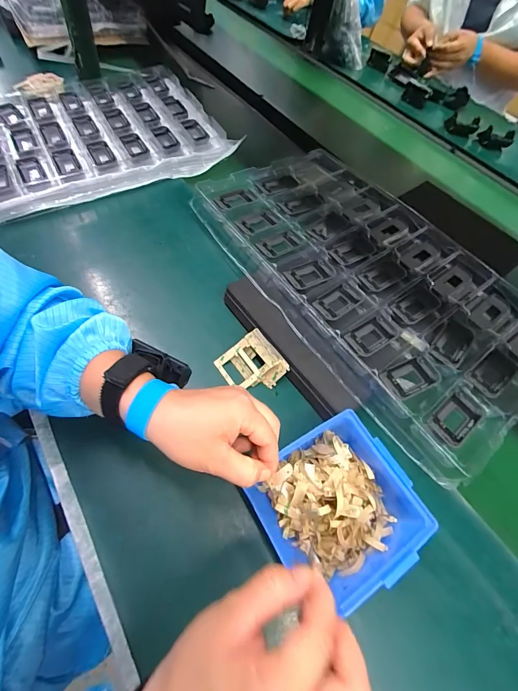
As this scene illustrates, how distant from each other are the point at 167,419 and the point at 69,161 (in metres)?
0.485

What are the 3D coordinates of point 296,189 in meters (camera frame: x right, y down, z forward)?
(0.058, -0.267, 0.523)

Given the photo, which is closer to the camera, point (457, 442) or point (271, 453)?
point (271, 453)

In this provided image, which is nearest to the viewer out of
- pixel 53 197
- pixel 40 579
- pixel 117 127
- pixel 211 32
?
pixel 40 579

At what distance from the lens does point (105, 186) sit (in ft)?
1.563

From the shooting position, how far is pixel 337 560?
334mm

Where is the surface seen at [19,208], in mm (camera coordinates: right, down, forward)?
(-355, -205, 422)

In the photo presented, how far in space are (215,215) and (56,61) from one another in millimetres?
489

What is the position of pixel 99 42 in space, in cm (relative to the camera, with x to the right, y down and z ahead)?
(-35.3, -67.1, 61.0)

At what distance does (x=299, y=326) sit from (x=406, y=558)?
250 millimetres

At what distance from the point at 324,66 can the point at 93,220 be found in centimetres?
77.1

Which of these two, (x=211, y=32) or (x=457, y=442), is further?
(x=211, y=32)

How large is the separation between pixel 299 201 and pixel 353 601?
1.676 feet

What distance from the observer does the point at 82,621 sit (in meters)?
0.370

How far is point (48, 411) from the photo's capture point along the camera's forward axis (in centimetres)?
27.3

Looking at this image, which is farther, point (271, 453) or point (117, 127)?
point (117, 127)

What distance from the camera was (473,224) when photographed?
0.596 metres

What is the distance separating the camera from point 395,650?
32.9 cm

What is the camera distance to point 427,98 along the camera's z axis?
82.5 centimetres

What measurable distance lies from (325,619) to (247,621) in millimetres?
44

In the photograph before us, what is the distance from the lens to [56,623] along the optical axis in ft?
1.131

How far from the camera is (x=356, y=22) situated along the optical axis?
0.739m

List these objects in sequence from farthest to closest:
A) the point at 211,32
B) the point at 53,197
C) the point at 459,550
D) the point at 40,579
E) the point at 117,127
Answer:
the point at 211,32
the point at 117,127
the point at 53,197
the point at 459,550
the point at 40,579
